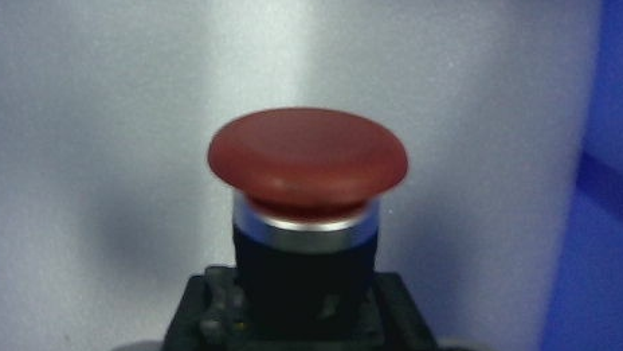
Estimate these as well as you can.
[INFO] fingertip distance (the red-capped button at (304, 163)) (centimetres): 5.2
